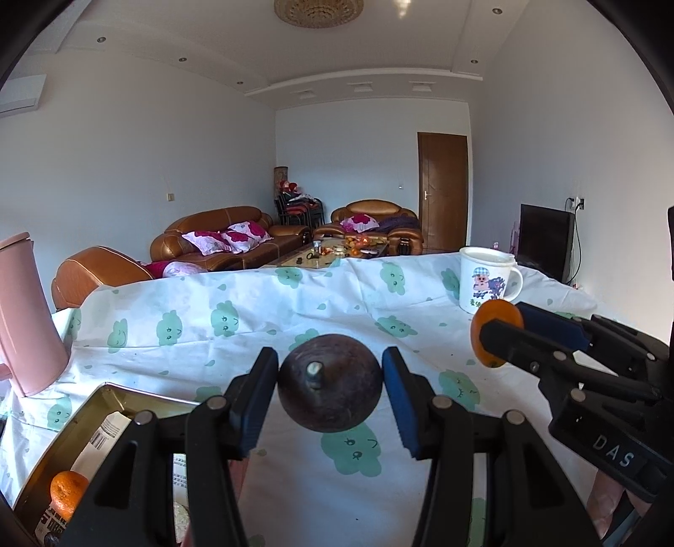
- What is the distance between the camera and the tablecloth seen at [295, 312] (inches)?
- The tablecloth seen at [295, 312] sits about 15.3 in away.
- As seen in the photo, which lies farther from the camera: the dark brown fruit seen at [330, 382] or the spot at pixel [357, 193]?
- The farther one is the spot at pixel [357, 193].
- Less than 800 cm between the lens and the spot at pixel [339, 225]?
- Yes
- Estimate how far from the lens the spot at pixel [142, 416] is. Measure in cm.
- The depth is 6.1 cm.
